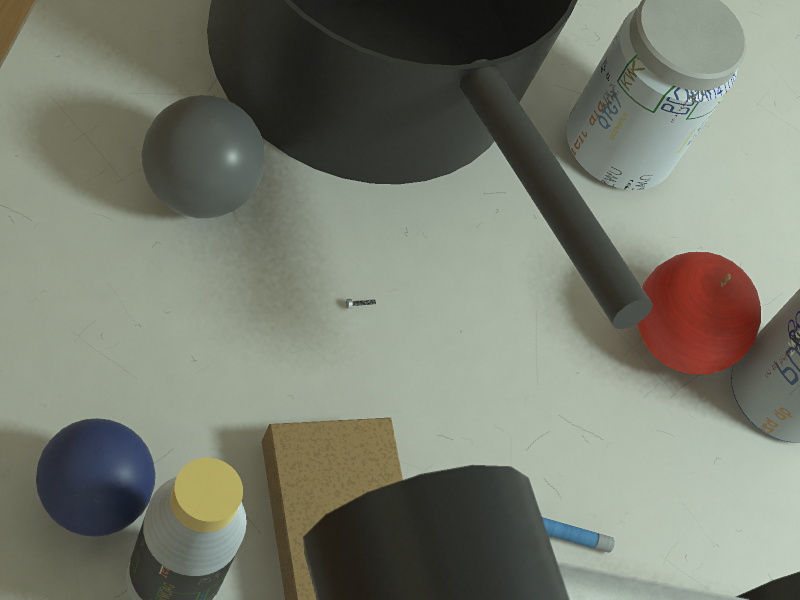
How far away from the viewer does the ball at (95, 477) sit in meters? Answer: about 0.779 meters
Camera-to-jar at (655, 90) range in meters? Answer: about 0.930 meters
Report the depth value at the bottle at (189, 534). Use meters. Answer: about 0.732 meters
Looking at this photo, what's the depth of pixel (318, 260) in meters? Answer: about 0.934 meters
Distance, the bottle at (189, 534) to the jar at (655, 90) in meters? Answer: about 0.378 meters
